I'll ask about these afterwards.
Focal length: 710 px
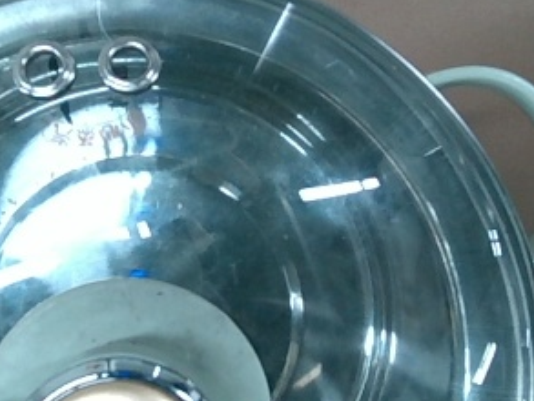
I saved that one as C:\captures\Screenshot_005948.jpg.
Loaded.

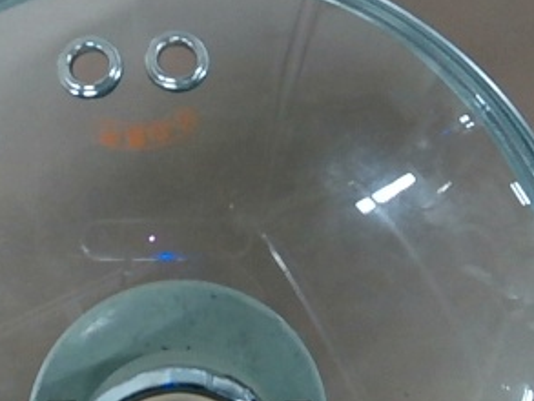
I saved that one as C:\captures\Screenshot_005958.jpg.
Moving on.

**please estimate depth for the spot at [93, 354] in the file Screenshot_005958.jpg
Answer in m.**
In camera coordinates, the spot at [93, 354] in the file Screenshot_005958.jpg has a depth of 0.157 m.

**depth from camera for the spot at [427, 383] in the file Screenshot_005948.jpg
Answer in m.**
Along the camera's viewing axis, the spot at [427, 383] in the file Screenshot_005948.jpg is 0.223 m out.

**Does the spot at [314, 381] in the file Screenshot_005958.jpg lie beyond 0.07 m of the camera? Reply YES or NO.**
YES.

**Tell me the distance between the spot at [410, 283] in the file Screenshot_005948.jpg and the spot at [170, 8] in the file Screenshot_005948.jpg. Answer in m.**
The estimated distance from the spot at [170, 8] in the file Screenshot_005948.jpg to the spot at [410, 283] in the file Screenshot_005948.jpg is 0.111 m.

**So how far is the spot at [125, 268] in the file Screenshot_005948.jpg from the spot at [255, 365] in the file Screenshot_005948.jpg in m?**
Going straight from the spot at [125, 268] in the file Screenshot_005948.jpg to the spot at [255, 365] in the file Screenshot_005948.jpg covers 0.082 m.

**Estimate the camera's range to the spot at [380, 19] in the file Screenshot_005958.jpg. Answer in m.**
The distance from the camera to the spot at [380, 19] in the file Screenshot_005958.jpg is 0.183 m.

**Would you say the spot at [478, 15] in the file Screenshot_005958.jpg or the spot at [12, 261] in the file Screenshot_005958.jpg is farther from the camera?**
When the spot at [478, 15] in the file Screenshot_005958.jpg and the spot at [12, 261] in the file Screenshot_005958.jpg are compared by camera distance, the farther is the spot at [478, 15] in the file Screenshot_005958.jpg.

